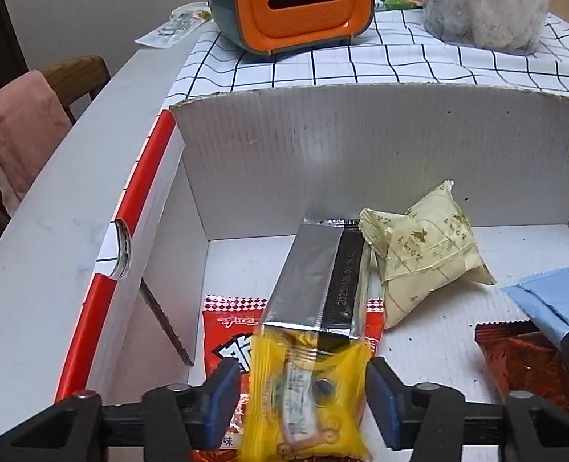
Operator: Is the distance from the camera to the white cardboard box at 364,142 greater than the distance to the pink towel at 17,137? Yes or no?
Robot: No
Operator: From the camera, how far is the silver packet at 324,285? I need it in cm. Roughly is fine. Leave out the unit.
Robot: 21
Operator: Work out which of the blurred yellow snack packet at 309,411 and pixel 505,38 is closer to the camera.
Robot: blurred yellow snack packet at 309,411
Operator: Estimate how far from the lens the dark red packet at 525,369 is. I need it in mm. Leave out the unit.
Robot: 172
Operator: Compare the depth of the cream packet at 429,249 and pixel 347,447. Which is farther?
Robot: cream packet at 429,249
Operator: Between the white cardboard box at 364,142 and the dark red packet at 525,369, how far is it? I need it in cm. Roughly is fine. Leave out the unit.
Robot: 15
